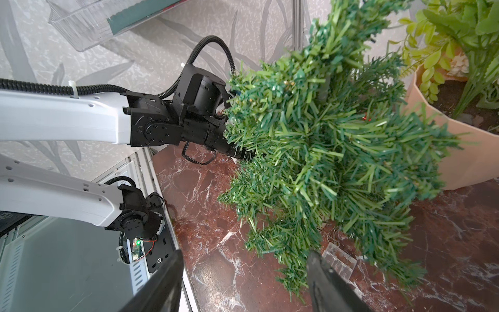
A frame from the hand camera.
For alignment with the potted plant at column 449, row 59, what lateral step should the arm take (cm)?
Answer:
Right by 32.2 cm
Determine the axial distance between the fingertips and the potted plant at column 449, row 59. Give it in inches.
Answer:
~9.9 in
